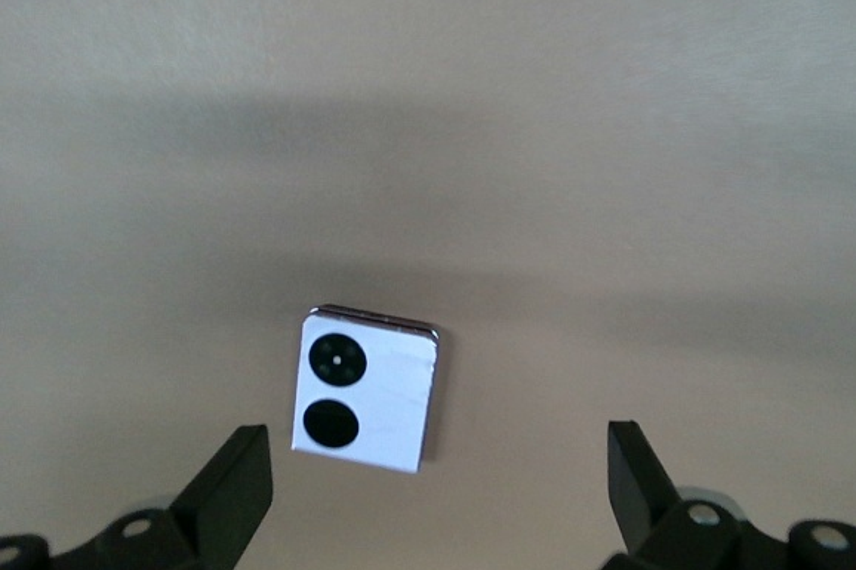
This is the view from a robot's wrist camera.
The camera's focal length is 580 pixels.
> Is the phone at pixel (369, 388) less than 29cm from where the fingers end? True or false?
true
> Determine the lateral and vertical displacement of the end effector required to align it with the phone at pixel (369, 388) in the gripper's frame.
left 4.5cm, down 4.4cm
